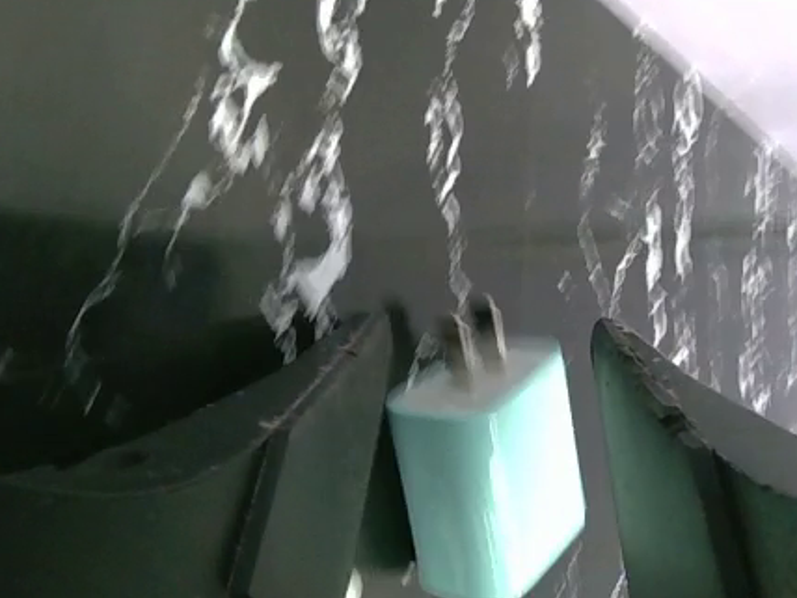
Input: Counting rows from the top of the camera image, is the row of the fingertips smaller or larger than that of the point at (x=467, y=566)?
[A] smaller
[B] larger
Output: [A] smaller
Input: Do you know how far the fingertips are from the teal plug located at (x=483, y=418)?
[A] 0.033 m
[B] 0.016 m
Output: [B] 0.016 m
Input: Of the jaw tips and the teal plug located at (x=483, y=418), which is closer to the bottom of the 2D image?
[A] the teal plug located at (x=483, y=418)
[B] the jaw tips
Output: [A] the teal plug located at (x=483, y=418)
